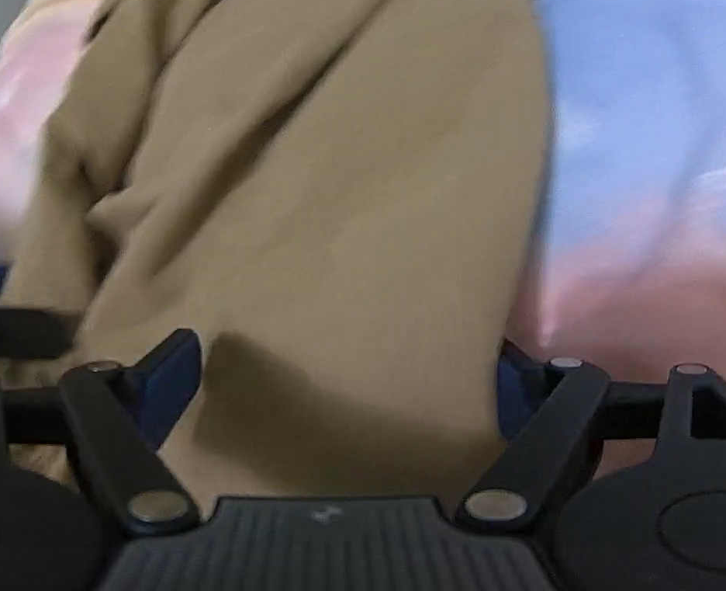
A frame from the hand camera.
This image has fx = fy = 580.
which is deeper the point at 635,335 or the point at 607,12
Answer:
The point at 607,12
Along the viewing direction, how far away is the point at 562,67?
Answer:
18.5 centimeters
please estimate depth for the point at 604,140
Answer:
17.1 centimeters
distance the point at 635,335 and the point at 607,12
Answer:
12.0 centimeters
